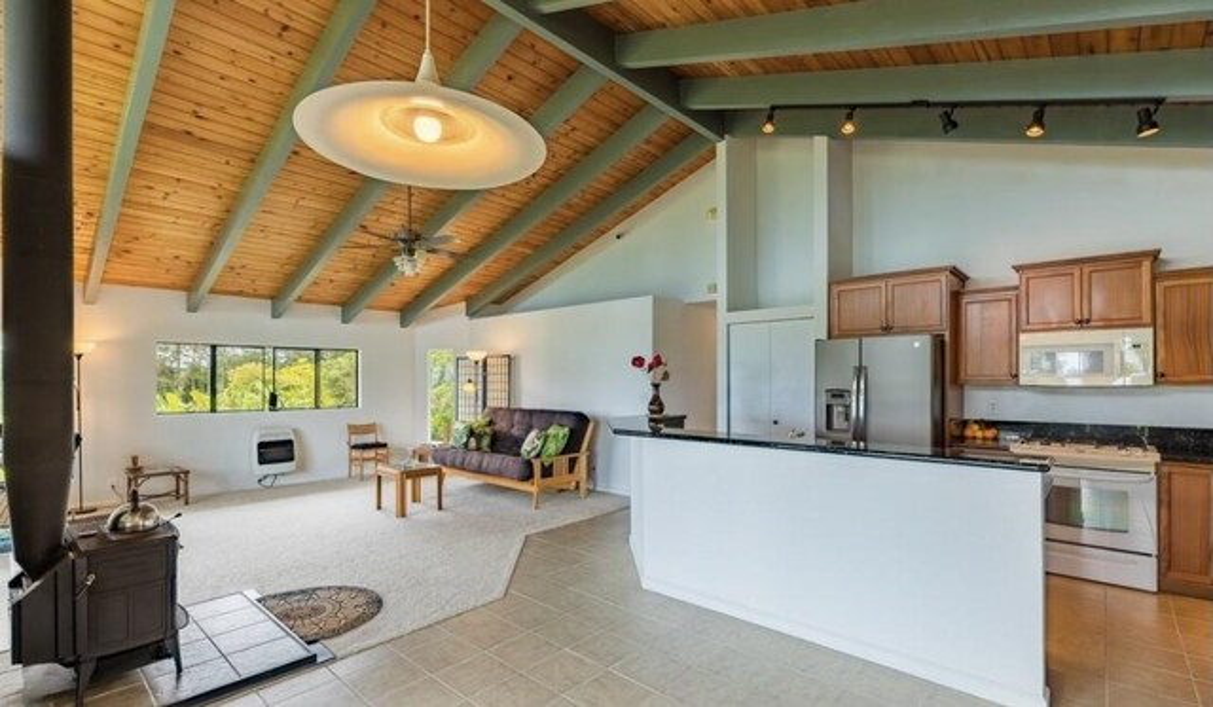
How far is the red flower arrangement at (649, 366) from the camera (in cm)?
492.6
